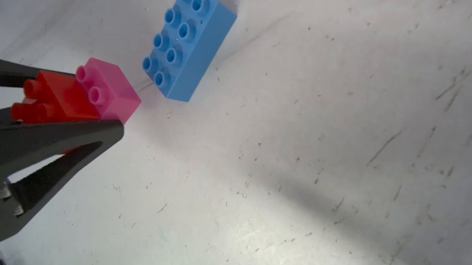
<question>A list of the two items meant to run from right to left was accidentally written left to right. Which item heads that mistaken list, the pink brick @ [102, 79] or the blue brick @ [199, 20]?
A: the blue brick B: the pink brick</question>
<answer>B</answer>
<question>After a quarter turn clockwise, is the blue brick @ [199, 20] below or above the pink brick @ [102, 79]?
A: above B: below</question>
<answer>B</answer>
